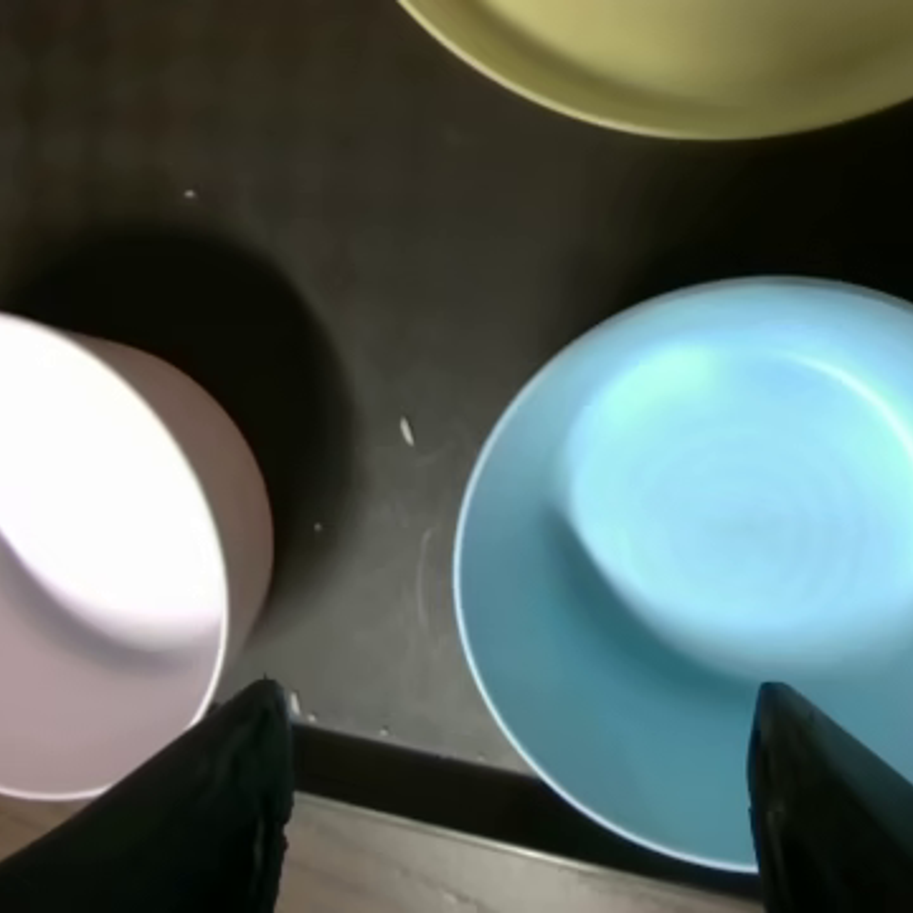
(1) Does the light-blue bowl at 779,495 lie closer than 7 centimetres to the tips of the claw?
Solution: No
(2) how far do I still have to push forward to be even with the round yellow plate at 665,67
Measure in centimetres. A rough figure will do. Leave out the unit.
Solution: 13
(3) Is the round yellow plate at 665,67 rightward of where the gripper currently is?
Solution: Yes
